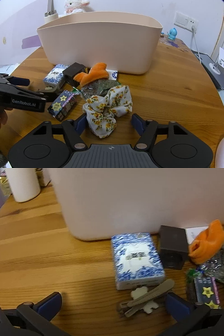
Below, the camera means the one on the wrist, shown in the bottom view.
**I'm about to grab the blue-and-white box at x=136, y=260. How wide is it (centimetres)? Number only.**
4.8

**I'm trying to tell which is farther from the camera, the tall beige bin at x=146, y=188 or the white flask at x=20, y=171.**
white flask

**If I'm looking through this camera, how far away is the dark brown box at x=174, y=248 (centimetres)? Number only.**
15.8

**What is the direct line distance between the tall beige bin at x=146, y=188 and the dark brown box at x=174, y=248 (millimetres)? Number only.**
68

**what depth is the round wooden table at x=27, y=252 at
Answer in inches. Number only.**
7.9

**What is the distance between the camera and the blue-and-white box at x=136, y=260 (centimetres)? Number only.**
16.0

